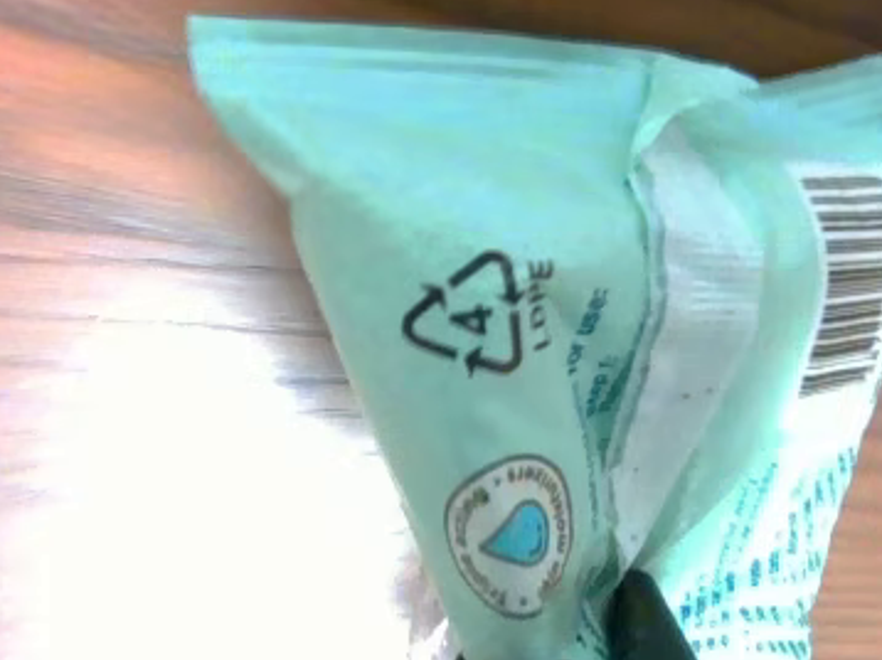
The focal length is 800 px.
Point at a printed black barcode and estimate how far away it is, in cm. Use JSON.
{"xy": [853, 198], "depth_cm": 9.1}
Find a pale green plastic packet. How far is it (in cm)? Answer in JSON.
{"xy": [614, 227], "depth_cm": 8.6}
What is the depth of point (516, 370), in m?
0.079
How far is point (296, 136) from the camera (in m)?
0.083
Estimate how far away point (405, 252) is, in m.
0.080
